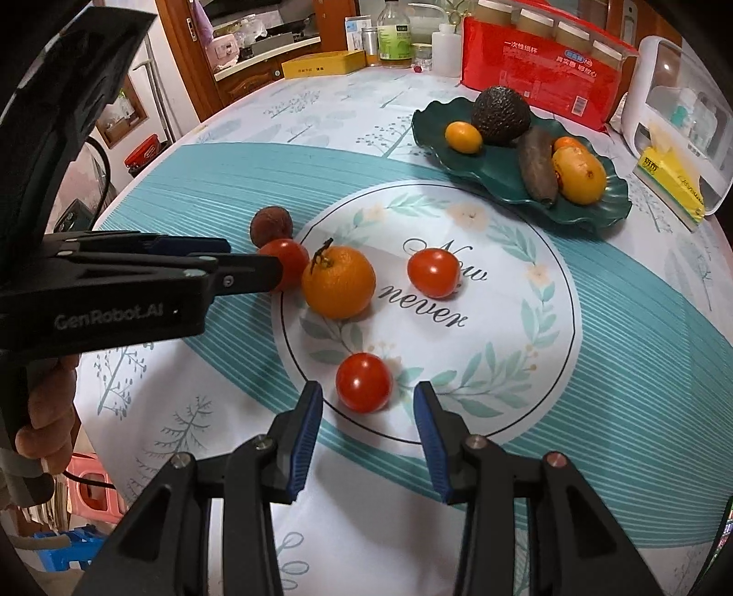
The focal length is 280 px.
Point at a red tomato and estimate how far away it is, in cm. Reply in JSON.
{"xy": [288, 261], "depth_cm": 15.2}
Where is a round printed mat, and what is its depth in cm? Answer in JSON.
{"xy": [504, 366], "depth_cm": 13.6}
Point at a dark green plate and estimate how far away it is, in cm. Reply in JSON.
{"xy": [591, 211], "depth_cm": 17.3}
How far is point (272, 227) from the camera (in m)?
0.168
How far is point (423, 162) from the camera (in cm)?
22.5
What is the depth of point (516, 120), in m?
0.192
